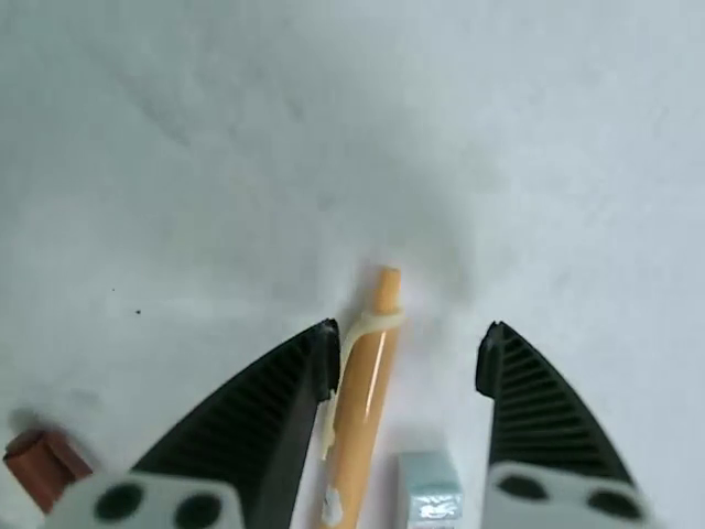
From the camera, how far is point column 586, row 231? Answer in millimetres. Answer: 162 millimetres
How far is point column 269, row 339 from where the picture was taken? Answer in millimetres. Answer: 161 millimetres
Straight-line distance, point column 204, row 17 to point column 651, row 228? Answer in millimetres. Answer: 152 millimetres
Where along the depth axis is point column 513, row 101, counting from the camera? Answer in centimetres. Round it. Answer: 15 centimetres
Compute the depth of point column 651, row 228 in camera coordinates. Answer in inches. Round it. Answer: 6 inches
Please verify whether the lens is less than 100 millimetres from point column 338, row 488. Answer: no
